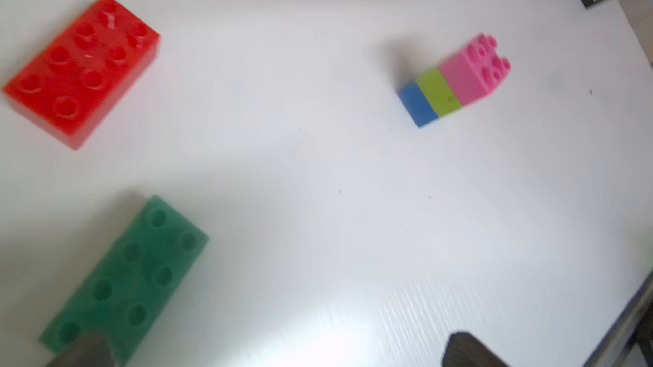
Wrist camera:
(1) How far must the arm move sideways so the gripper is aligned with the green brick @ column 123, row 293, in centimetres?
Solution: Left: 6.0 cm
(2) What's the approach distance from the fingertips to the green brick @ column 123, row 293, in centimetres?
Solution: 3.4 cm
